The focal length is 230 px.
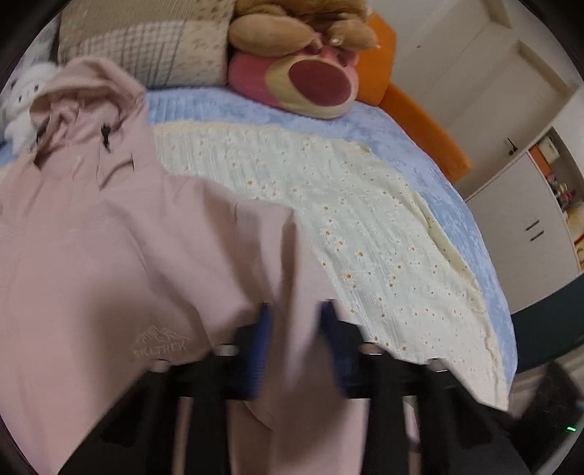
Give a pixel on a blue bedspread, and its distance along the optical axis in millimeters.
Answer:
(456, 205), 515 millimeters

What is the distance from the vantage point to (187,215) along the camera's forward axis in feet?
0.54

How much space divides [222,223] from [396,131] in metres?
0.74

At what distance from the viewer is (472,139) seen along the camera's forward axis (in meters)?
1.36

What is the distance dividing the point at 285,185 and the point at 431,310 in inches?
10.52

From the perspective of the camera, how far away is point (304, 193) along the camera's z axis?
0.922 feet

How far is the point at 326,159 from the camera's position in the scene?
0.35m

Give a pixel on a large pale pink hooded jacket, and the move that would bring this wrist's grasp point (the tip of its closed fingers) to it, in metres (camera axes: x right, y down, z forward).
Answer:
(110, 256), offset (-0.137, -0.031, -0.006)

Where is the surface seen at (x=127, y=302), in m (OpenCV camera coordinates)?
(-0.118, 0.036, 0.123)

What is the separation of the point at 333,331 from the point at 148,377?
80 millimetres

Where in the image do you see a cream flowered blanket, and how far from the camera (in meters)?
(365,227), 0.294 meters

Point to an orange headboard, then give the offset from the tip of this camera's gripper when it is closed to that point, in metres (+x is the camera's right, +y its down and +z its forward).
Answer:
(420, 121), offset (0.453, -0.505, 0.488)

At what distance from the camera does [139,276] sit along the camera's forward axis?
13.4 centimetres

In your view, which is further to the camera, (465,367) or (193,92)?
(193,92)

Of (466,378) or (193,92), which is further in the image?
(193,92)

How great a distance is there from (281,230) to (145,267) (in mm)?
105

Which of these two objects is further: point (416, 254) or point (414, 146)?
point (414, 146)

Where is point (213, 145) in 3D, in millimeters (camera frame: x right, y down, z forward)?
(-109, -142, 264)

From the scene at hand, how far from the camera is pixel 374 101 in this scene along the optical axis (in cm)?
67.8

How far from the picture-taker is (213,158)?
252 millimetres

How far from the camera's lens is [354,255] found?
26.0 centimetres

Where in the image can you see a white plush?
(22,102)
